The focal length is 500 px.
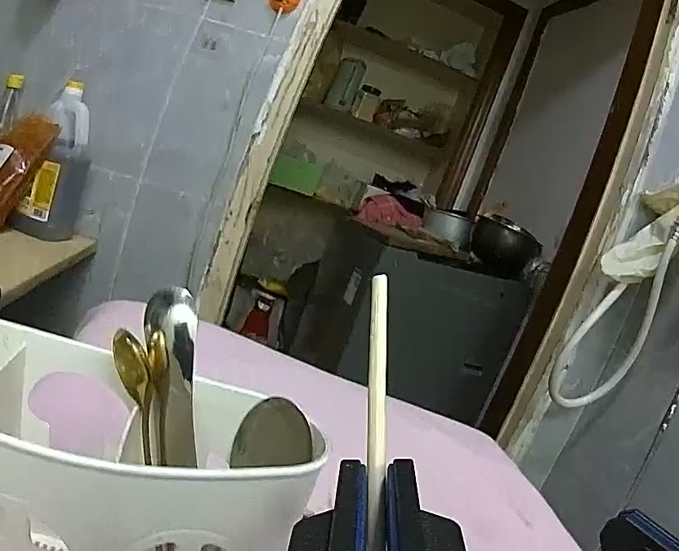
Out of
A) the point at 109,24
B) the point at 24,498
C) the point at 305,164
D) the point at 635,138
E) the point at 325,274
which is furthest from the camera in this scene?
the point at 305,164

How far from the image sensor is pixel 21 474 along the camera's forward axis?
0.109m

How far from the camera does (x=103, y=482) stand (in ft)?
0.376

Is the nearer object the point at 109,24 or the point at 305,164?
the point at 109,24

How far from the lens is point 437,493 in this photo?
38.6cm

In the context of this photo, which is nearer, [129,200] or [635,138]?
[129,200]

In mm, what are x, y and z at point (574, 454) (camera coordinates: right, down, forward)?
(529, 391, 989)

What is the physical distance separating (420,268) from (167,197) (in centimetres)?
69.6

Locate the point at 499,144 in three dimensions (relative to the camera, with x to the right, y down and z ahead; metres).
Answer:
(0.653, -0.562, 1.972)

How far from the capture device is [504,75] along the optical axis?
2.022 metres

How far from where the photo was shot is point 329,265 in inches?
63.95

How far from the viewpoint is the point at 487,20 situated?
6.819 feet

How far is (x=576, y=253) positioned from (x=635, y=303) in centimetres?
17.2

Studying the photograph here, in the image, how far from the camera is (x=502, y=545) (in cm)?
33.3

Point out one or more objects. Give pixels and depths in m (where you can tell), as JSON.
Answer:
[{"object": "white utensil holder", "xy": [39, 516], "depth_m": 0.112}, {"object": "pale chopstick", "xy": [377, 385]}, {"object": "steel spoon", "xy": [174, 328], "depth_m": 0.185}]

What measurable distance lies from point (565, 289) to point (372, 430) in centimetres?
102.1

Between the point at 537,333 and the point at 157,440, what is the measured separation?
3.405ft

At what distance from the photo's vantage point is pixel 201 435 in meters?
0.184
